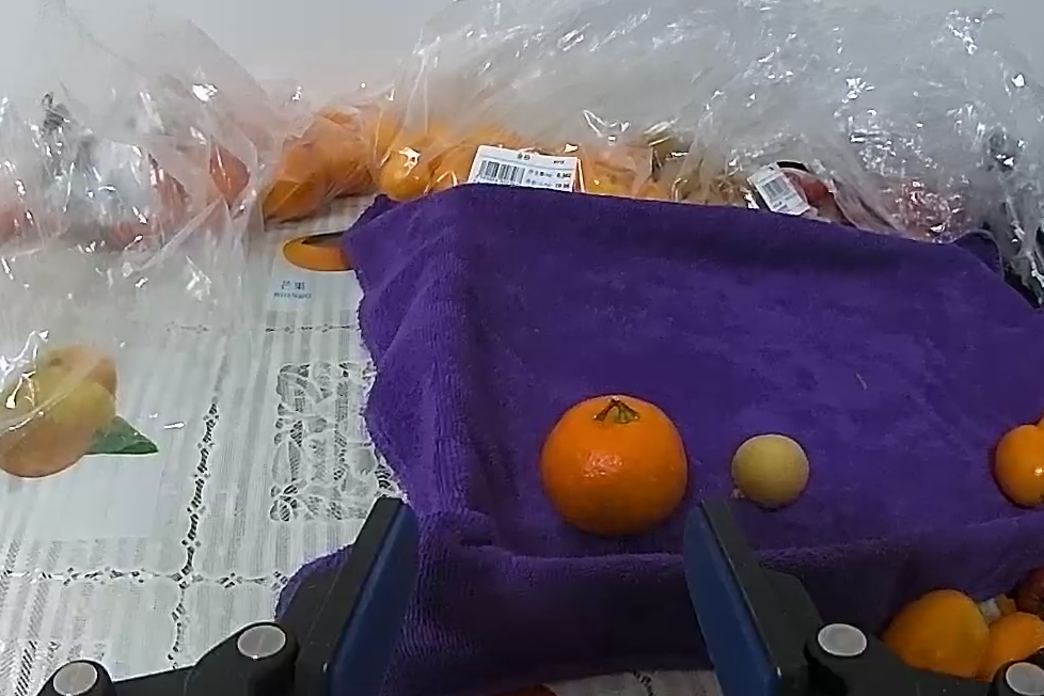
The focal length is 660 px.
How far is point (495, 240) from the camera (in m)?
0.290
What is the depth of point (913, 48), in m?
0.333
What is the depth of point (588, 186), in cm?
34.8
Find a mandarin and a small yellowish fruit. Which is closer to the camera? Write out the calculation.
Mandarin: pixel (613, 465), depth: about 17.7 cm
Small yellowish fruit: pixel (769, 469), depth: about 20.4 cm
Compare the depths: 17.7 < 20.4
Answer: mandarin
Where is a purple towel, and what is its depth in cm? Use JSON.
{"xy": [723, 333], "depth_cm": 29.4}
